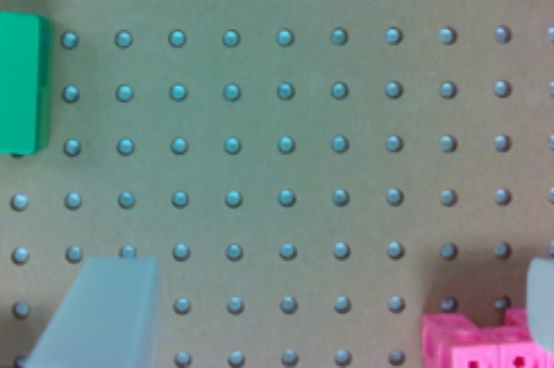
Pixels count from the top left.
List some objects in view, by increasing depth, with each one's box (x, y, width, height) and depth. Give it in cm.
pink plastic block: [422, 313, 78, 55]; 30.2 cm
pink plastic block: [506, 309, 23, 20]; 32.5 cm

